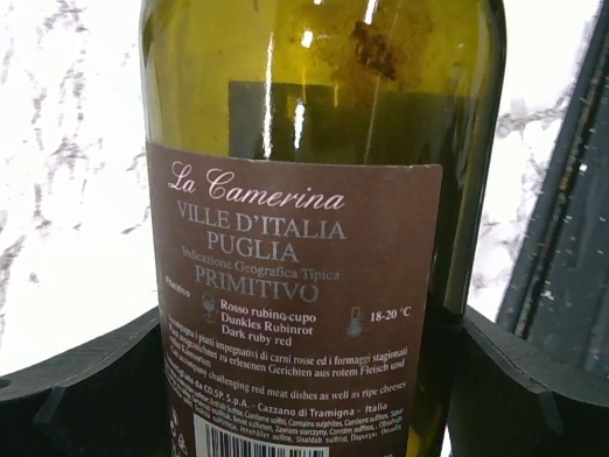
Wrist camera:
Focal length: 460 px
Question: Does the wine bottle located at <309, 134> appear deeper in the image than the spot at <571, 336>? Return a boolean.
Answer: false

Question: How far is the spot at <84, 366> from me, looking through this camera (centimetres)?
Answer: about 8.8 centimetres

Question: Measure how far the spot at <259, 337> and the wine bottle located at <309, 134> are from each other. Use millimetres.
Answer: about 34 millimetres

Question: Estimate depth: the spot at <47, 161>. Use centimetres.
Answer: about 29.5 centimetres

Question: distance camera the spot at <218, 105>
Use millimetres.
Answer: about 71 millimetres

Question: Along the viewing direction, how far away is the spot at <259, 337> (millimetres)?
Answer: about 77 millimetres

